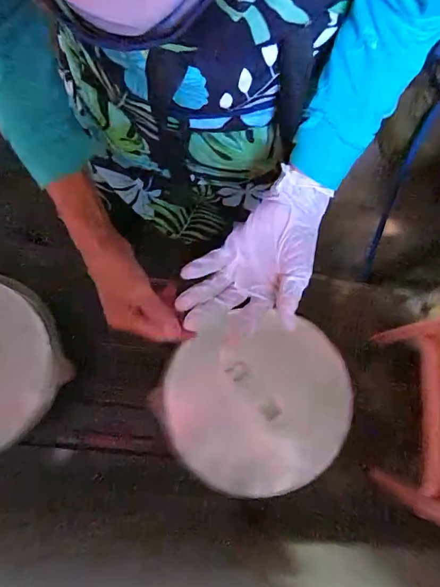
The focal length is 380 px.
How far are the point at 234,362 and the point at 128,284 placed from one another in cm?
22.9

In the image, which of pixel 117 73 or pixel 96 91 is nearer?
pixel 117 73

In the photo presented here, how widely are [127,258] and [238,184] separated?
0.251 m

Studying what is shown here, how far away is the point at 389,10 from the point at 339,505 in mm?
745

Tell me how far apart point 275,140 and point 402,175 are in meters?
0.786

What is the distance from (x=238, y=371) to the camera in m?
0.534

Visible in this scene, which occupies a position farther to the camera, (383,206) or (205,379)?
(383,206)

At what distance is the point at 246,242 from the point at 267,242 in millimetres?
21

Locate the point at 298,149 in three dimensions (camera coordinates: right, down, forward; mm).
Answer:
(77, -141, 366)

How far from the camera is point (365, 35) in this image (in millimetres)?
314

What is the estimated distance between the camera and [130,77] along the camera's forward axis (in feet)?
1.186

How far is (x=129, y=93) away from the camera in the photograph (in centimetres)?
38.4

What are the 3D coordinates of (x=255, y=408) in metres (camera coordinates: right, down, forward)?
(0.049, 0.159, 0.518)

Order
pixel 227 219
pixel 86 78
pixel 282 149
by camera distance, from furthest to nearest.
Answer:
1. pixel 227 219
2. pixel 282 149
3. pixel 86 78

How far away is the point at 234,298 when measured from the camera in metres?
0.400

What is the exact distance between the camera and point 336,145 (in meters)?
0.355

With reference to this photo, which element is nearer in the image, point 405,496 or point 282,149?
point 282,149

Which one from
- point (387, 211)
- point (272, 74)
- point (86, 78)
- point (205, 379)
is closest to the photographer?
point (272, 74)

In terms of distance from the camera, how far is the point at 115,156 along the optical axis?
536mm

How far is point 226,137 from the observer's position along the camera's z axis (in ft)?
1.526

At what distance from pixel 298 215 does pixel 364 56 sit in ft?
0.468

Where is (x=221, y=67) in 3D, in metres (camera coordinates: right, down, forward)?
(0.001, -0.193, 0.320)

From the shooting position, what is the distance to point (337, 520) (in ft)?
2.213
